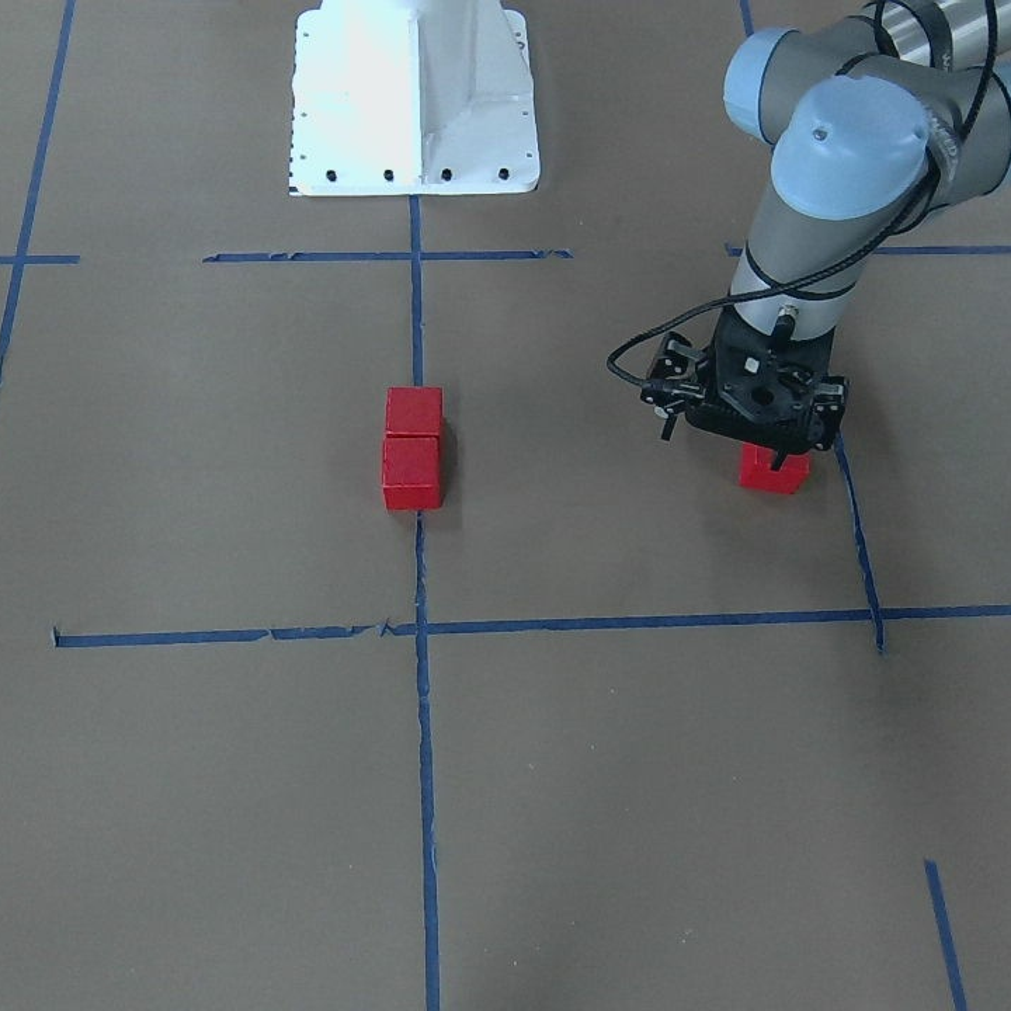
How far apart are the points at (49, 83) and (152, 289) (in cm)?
31.2
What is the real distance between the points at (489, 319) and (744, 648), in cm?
40.2
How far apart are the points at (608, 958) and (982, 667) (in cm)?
41.0
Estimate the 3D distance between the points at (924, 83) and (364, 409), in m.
0.532
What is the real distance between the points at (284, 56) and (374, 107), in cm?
15.8
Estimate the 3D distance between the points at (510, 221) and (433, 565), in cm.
39.5
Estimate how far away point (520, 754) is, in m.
0.794
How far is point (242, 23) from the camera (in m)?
1.123
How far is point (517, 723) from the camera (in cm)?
80.6
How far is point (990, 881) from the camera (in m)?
0.770
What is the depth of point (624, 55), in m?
1.127
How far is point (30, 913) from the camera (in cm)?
73.1
